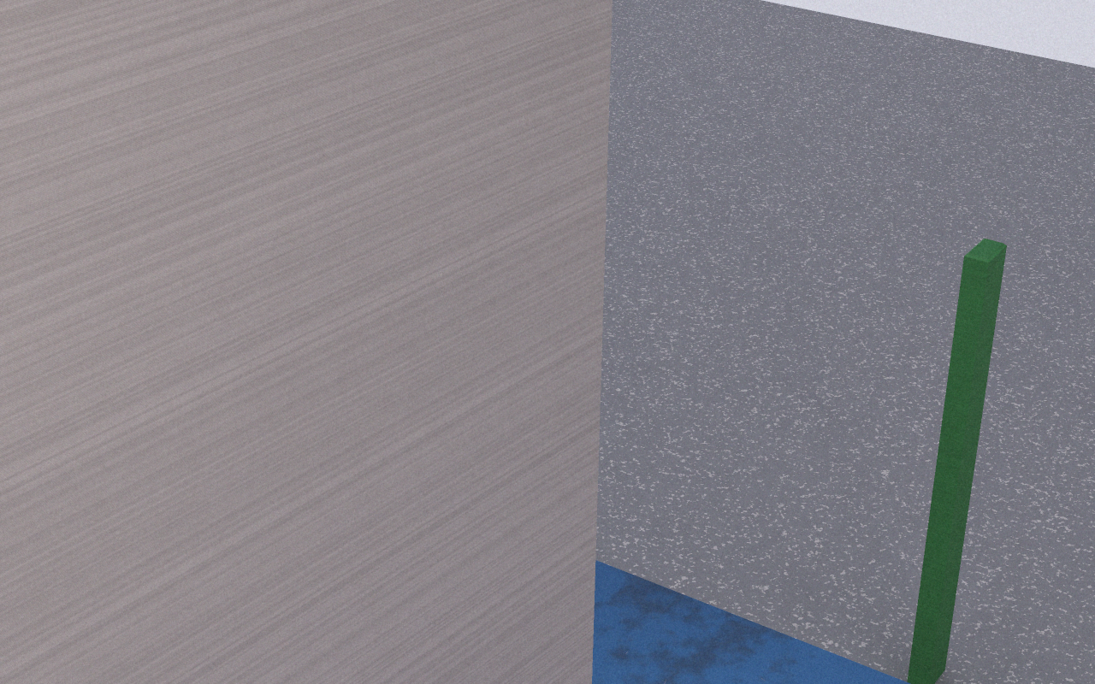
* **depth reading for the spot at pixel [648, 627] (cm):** 116
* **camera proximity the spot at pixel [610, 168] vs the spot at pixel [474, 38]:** spot at pixel [474, 38]
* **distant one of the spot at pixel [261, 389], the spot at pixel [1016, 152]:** spot at pixel [1016, 152]
